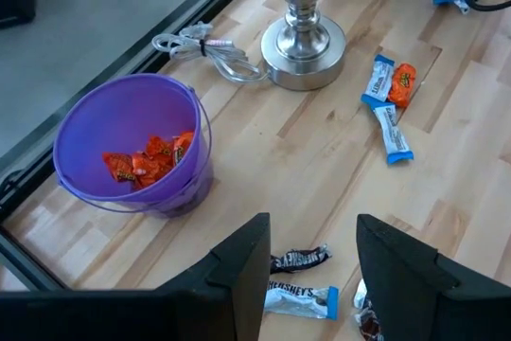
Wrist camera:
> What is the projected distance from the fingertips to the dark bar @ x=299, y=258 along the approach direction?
approximately 7.4 in
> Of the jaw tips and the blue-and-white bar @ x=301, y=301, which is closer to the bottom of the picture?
the blue-and-white bar @ x=301, y=301
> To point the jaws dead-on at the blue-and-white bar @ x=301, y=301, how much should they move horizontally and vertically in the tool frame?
right: 0.2 in and down: 6.8 in
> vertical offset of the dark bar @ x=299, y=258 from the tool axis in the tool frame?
down: 5.8 in
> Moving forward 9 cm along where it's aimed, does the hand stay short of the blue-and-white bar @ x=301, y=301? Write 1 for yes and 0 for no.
1
